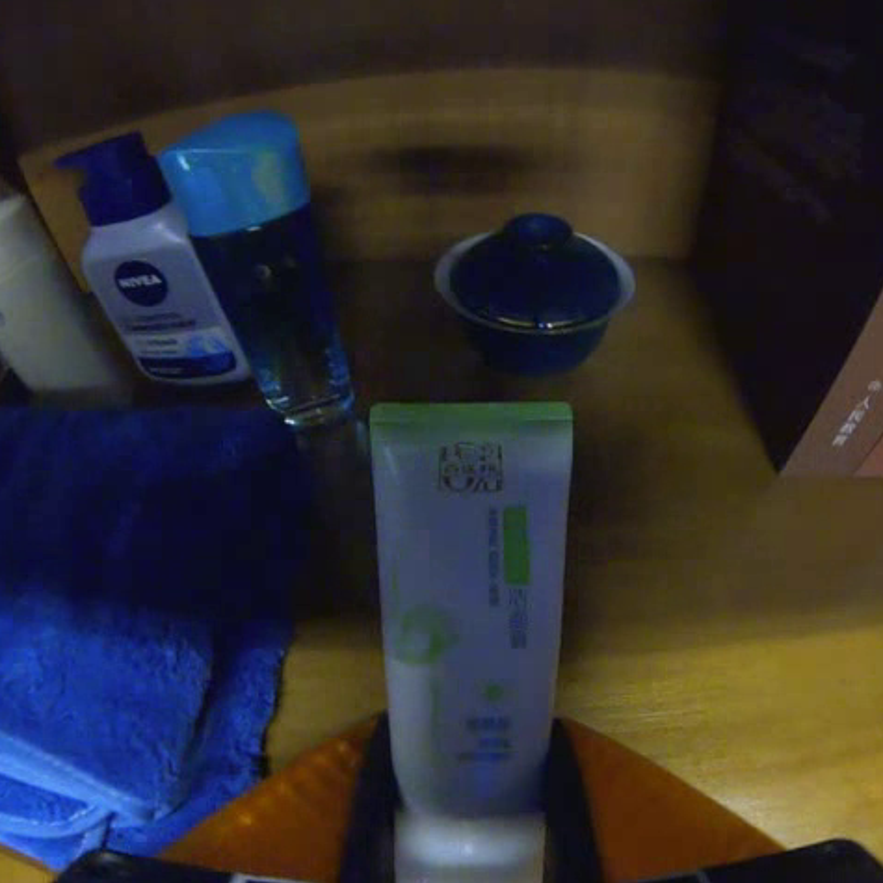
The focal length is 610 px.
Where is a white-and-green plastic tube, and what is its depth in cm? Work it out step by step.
Pixel: (469, 625)
Edges: (383, 655), (558, 655)
Span in pixels = 558 - 383 = 175 px
Physical span: about 3.3 cm
Distance = focal length * physical span / span in pixels = 610 * 3.3 / 175 = 11.5 cm
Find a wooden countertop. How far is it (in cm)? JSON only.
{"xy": [815, 625], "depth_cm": 17.7}
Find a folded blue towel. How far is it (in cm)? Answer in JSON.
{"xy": [49, 603], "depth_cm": 12.8}
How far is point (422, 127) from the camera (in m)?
0.24
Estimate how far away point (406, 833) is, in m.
0.11
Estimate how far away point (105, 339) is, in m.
0.24
